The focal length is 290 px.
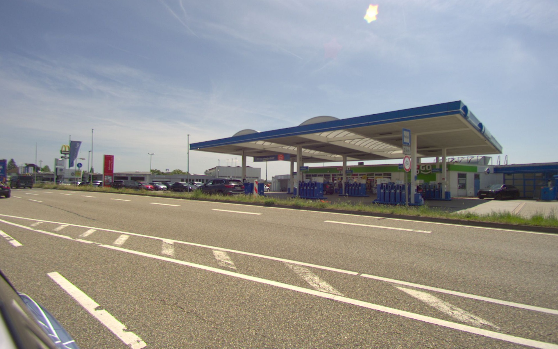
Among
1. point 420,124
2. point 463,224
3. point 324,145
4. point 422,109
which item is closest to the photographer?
point 463,224

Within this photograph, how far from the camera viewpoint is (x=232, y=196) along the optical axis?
57.3 feet

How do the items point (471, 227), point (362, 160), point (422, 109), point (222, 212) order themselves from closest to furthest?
point (471, 227), point (222, 212), point (422, 109), point (362, 160)

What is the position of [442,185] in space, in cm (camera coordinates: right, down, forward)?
(1572, 107, 2719)

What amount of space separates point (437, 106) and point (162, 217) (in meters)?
14.7

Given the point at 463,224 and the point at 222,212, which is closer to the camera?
the point at 463,224

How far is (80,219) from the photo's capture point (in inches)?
406

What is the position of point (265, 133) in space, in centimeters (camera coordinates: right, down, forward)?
(-78, -325, 2439)

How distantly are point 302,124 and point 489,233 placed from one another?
16.4m

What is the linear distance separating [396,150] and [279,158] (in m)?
13.9

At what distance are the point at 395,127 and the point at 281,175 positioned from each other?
134ft

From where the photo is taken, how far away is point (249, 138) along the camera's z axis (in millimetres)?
25742

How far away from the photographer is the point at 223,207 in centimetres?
1394

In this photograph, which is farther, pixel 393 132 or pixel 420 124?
pixel 393 132

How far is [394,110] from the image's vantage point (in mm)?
17076

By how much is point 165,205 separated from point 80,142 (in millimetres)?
36904

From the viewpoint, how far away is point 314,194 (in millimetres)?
26210

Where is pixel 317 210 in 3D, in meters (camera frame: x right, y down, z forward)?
(1.77, 1.50, 12.09)

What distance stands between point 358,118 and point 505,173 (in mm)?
27964

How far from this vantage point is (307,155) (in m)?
37.3

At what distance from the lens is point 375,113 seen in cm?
1786

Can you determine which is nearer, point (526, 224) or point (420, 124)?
point (526, 224)

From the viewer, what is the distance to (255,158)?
32.6m
